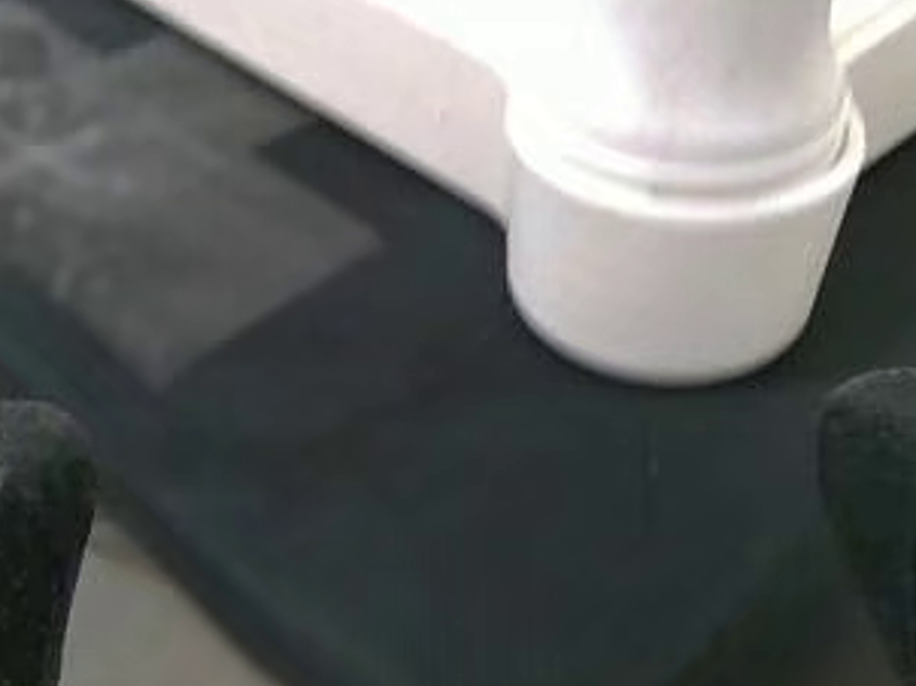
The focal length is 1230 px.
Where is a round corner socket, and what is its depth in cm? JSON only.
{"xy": [687, 289], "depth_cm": 19.7}
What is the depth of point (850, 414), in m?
0.10
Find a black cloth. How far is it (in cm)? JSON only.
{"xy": [559, 593], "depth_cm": 17.6}
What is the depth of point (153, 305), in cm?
22.9
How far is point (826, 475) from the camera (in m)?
0.10
